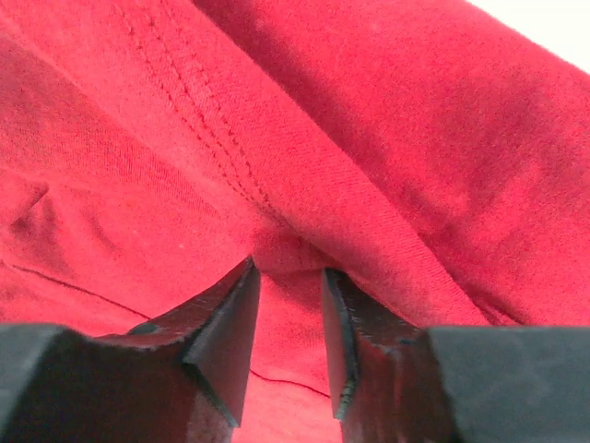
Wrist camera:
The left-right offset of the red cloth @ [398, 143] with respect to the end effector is 3.6 centimeters right.
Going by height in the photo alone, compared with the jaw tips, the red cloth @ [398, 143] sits higher.
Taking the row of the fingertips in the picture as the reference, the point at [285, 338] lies below it.
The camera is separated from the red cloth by 11.6 centimeters.
